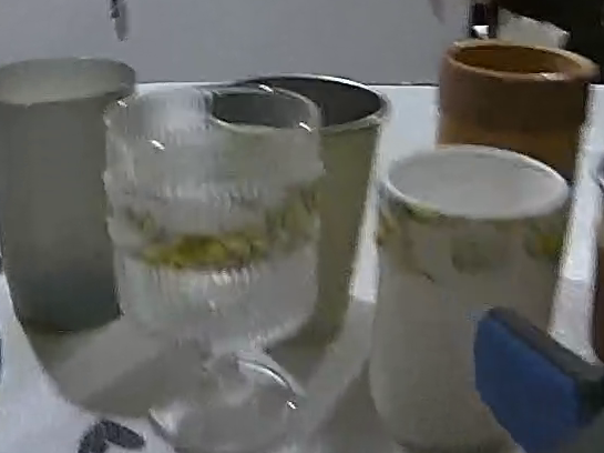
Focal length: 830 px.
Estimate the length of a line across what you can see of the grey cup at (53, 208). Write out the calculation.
Physical size ≈ 12.7 cm
Opposite edges: (53, 60), (53, 329)
Size in pixels = 329 - 60 = 269 px
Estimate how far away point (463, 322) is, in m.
0.26
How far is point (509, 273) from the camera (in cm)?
25.1
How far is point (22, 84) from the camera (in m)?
0.38
